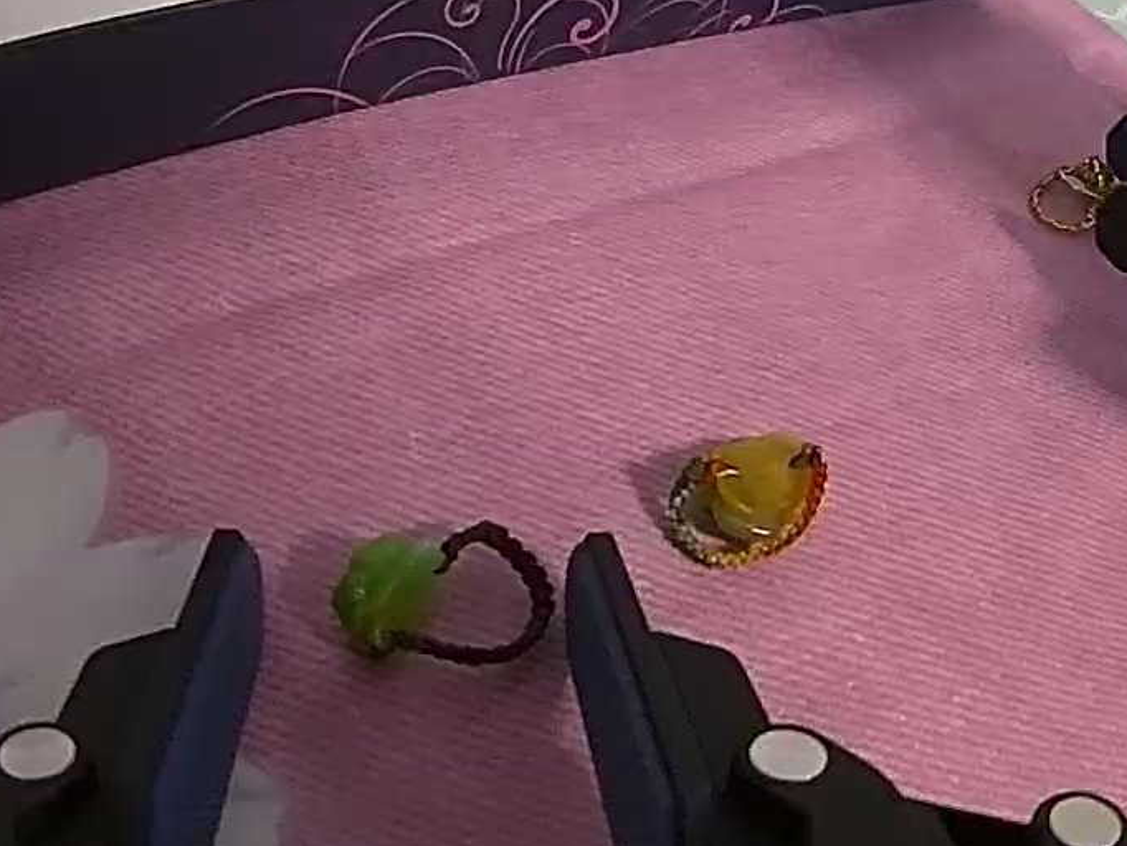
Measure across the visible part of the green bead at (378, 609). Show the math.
True span ≈ 1.5 cm
Opposite edges: (358, 650), (414, 538)
Apparent span = √((414 - 358)² + (650 - 538)²) = 125 px
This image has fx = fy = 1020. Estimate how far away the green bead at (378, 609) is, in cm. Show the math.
Depth = focal length · true span / apparent span = 1020 · 1.5 / 125 = 12.2 cm
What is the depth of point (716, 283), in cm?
17.1
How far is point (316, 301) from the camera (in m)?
0.159
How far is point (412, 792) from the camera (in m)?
0.113
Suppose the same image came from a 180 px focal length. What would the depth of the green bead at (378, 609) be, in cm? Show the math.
Depth = focal length · true span / apparent span = 180 · 1.5 / 125 = 2.2 cm
